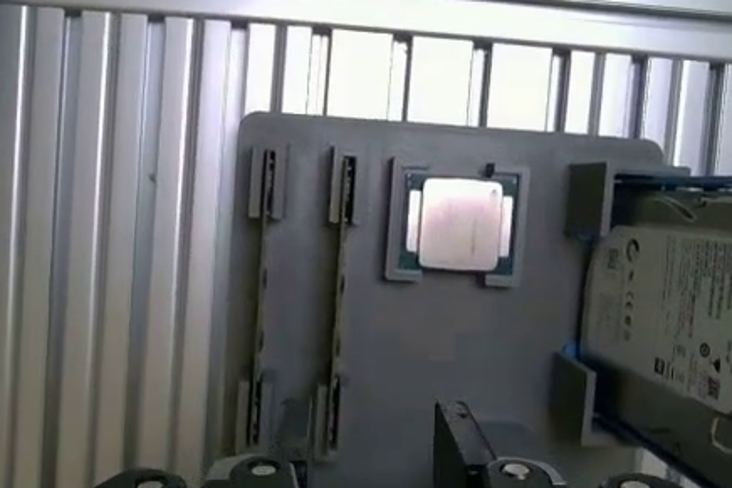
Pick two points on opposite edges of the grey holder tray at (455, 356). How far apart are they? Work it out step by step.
Actual span ≈ 17.2 cm
Edges: (230, 310), (576, 334)
Span in the image = sqrt((576 - 230)^2 + (334 - 310)^2) = 347 px
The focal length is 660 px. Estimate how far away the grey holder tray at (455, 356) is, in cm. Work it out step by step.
Distance from the camera = focal length * actual span / span in the image = 660 * 17.2 / 347 = 32.7 cm
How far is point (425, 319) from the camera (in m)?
0.32
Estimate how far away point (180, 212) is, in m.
0.32
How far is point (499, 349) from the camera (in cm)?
32.5
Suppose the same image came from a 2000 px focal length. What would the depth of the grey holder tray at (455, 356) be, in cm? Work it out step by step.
Distance from the camera = focal length * actual span / span in the image = 2000 * 17.2 / 347 = 99.1 cm
